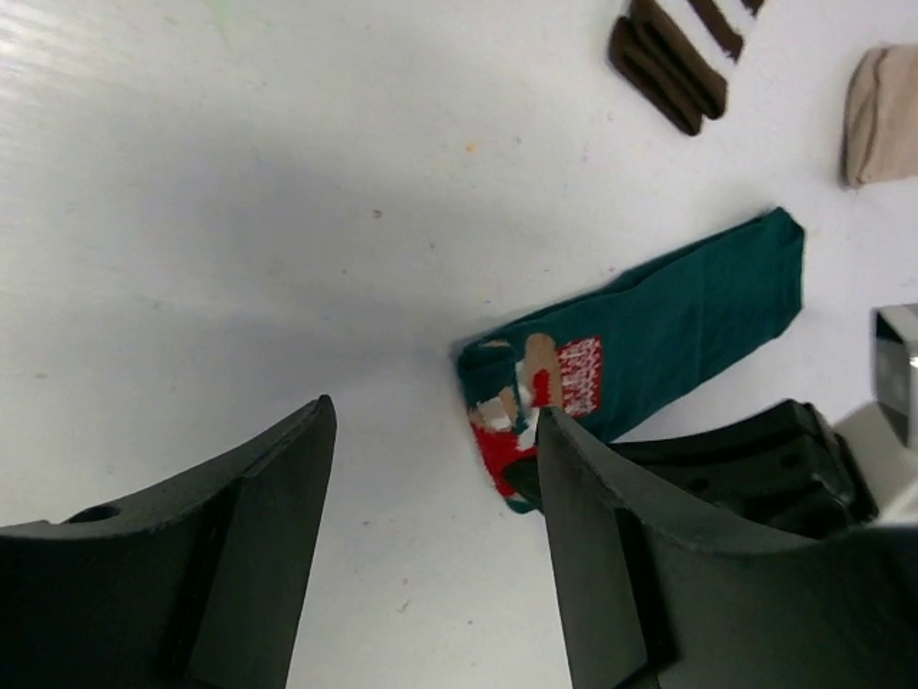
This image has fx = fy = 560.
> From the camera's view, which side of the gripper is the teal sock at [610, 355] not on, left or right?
Left.
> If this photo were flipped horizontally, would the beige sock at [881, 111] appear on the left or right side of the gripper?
Left.
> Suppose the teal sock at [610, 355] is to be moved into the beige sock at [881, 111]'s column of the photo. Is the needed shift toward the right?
Yes.
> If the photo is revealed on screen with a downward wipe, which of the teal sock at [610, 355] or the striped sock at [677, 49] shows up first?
The striped sock.
